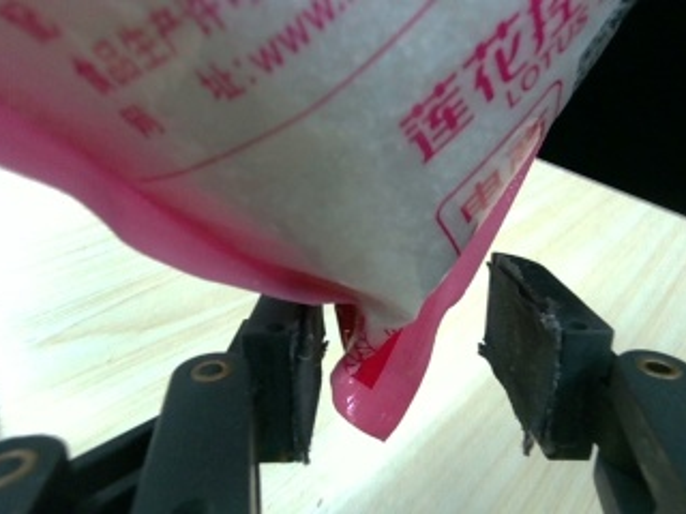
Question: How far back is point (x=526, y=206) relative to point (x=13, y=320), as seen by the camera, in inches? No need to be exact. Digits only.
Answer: 4

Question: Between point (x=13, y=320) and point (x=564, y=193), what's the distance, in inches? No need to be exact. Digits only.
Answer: 12

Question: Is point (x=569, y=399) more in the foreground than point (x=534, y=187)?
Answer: yes

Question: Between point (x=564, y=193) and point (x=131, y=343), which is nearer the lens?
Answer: point (x=131, y=343)

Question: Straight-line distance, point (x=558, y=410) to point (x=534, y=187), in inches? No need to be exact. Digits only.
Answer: 11

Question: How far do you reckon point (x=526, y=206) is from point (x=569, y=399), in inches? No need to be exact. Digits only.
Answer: 9

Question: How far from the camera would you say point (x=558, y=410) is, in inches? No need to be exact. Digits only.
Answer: 3

